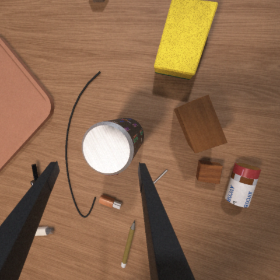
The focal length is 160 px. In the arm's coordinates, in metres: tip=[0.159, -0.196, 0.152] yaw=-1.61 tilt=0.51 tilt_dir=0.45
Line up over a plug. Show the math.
Plug: pixel (109, 202)
Spot straight below the gripper: (117, 150)
Offset right in the picture ≈ -0.042 m
Offset up in the picture ≈ -0.136 m
Picture right, in the arm's axes = (cos(yaw), sin(yaw)) = (cos(-1.61), sin(-1.61)) = (-0.039, -0.999)
Picture up, in the arm's axes = (-sin(yaw), cos(yaw)) = (0.999, -0.039)
Move = offset right × picture right + offset up × picture up = -0.042 × (-0.039, -0.999) + (-0.136) × (0.999, -0.039) = (-0.134, 0.047) m
Target = tip + move = (0.159, -0.196) + (-0.134, 0.047) = (0.025, -0.149) m
Distance to move = √((-0.134)² + 0.047²) = 0.142 m
Lined up to begin with (within 0.02 m)? 0.142 ≥ 0.02, so no
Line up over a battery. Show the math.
Battery: pixel (242, 184)
Spot straight below the gripper: (117, 150)
Offset right in the picture ≈ 0.171 m
Offset up in the picture ≈ -0.060 m
Picture right, in the arm's axes = (cos(yaw), sin(yaw)) = (cos(-1.61), sin(-1.61)) = (-0.039, -0.999)
Picture up, in the arm's axes = (-sin(yaw), cos(yaw)) = (0.999, -0.039)
Move = offset right × picture right + offset up × picture up = 0.171 × (-0.039, -0.999) + (-0.060) × (0.999, -0.039) = (-0.067, -0.168) m
Target = tip + move = (0.159, -0.196) + (-0.067, -0.168) = (0.092, -0.364) m
Distance to move = √((-0.067)² + (-0.168)²) = 0.181 m
Lined up to begin with (within 0.02 m)? 0.181 ≥ 0.02, so no
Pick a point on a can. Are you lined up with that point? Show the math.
Can: pixel (112, 144)
Spot straight below the gripper: (117, 150)
Offset right in the picture ≈ -0.006 m
Offset up in the picture ≈ 0.006 m
Picture right, in the arm's axes = (cos(yaw), sin(yaw)) = (cos(-1.61), sin(-1.61)) = (-0.039, -0.999)
Picture up, in the arm's axes = (-sin(yaw), cos(yaw)) = (0.999, -0.039)
Move = offset right × picture right + offset up × picture up = -0.006 × (-0.039, -0.999) + 0.006 × (0.999, -0.039) = (0.006, 0.006) m
Target = tip + move = (0.159, -0.196) + (0.006, 0.006) = (0.165, -0.190) m
Distance to move = √(0.006² + 0.006²) = 0.008 m
Lined up (within 0.02 m)? 0.008 < 0.02, so yes
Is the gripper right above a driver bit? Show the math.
Driver bit: pixel (160, 176)
Spot straight below the gripper: (117, 150)
Offset right in the picture ≈ 0.053 m
Offset up in the picture ≈ -0.073 m
Picture right, in the arm's axes = (cos(yaw), sin(yaw)) = (cos(-1.61), sin(-1.61)) = (-0.039, -0.999)
Picture up, in the arm's axes = (-sin(yaw), cos(yaw)) = (0.999, -0.039)
Move = offset right × picture right + offset up × picture up = 0.053 × (-0.039, -0.999) + (-0.073) × (0.999, -0.039) = (-0.075, -0.050) m
Target = tip + move = (0.159, -0.196) + (-0.075, -0.050) = (0.084, -0.246) m
Distance to move = √((-0.075)² + (-0.050)²) = 0.090 m
Lined up (within 0.02 m)? 0.090 ≥ 0.02, so no
